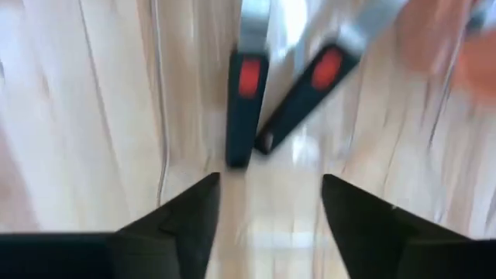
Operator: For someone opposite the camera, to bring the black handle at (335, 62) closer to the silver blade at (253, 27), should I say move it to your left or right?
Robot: right
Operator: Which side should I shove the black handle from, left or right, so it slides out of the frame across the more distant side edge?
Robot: right
